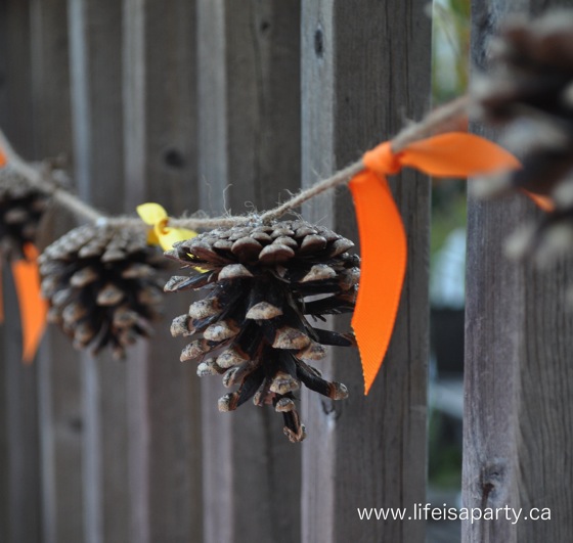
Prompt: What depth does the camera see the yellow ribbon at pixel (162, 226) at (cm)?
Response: 44.0

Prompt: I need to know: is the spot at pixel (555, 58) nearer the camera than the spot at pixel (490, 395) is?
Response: Yes

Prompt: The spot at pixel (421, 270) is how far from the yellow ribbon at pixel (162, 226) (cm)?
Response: 10.5

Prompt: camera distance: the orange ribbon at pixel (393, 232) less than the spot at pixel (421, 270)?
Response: Yes

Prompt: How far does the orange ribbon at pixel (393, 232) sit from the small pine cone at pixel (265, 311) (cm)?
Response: 4.8

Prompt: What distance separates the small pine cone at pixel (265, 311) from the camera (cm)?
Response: 34.5

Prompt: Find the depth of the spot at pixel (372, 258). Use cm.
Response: 34.8

